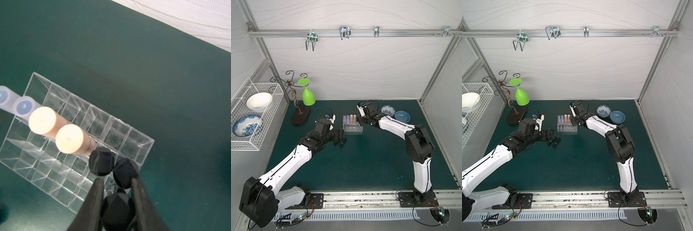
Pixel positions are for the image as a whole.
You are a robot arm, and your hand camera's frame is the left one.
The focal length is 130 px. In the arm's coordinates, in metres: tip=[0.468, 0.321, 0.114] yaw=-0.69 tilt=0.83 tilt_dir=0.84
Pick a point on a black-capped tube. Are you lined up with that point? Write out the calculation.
Black-capped tube: at (117, 210)
Where the gripper would land if lowered straight down: (112, 176)
Error right in the image ~ 0.000 m
Error up in the image ~ -0.008 m
Image right, in the arm's axes = (cos(yaw), sin(yaw)) = (cos(-0.69), sin(-0.69)) = (0.771, -0.637)
Image up, in the arm's axes = (-sin(yaw), cos(yaw)) = (0.637, 0.771)
Move = error right * image right + error up * image up = 0.000 * (0.771, -0.637) + (-0.008) * (0.637, 0.771) = (-0.005, -0.006) m
Target = tip + move = (0.468, 0.321) + (-0.005, -0.006) = (0.463, 0.315) m
Length of the move = sqrt((-0.005)**2 + (-0.006)**2) = 0.008 m
Lined up (within 0.02 m)? 0.008 < 0.02, so yes
